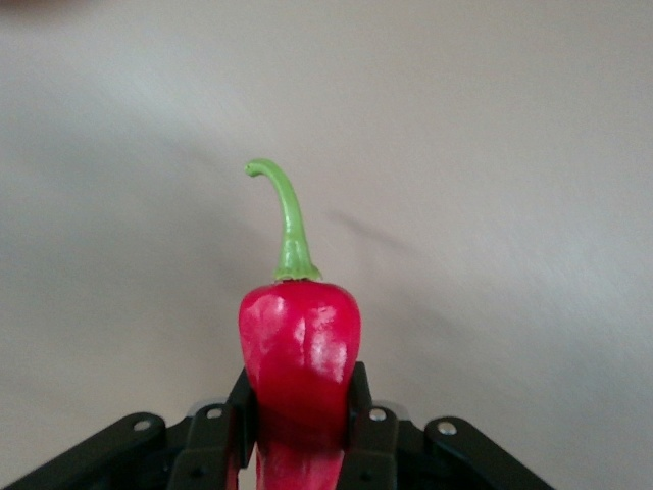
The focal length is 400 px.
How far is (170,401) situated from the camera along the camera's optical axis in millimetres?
263

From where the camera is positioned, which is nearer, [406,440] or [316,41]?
[406,440]

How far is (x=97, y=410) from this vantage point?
0.27 m

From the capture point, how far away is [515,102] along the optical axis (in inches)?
9.19

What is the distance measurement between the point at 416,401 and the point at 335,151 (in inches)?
6.56

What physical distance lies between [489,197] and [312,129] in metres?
0.12

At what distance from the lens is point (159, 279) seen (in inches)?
10.07

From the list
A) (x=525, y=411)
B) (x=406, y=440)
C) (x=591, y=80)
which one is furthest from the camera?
(x=525, y=411)

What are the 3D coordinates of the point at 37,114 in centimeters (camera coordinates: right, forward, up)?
(-18.6, 25.0, 8.6)

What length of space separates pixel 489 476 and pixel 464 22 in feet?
0.78

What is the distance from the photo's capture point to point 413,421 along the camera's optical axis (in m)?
0.25

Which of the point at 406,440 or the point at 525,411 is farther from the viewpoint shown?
the point at 525,411

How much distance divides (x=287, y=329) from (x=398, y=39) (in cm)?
19.6

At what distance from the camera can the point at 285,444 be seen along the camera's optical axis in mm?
123

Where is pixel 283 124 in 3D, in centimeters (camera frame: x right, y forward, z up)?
(-2.9, 24.2, 7.7)

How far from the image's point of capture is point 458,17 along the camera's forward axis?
0.23 meters

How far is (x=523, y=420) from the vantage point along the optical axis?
0.822 ft
